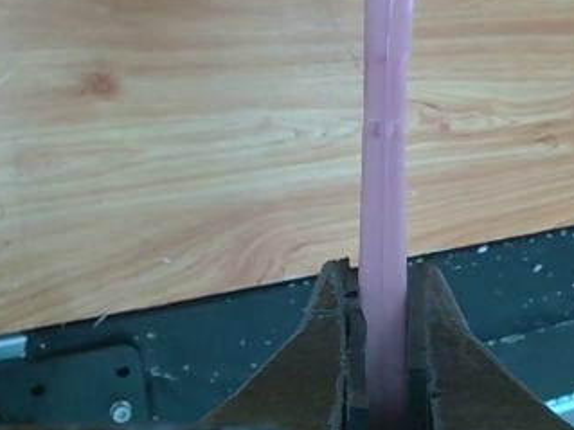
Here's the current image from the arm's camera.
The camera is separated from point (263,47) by 0.396 m.
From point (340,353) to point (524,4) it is 0.383 m.
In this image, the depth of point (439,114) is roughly 0.433 m.
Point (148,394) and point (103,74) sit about 0.166 m from each other.
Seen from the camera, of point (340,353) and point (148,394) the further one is point (148,394).
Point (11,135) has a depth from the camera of 0.376 m.
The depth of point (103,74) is 0.379 m.
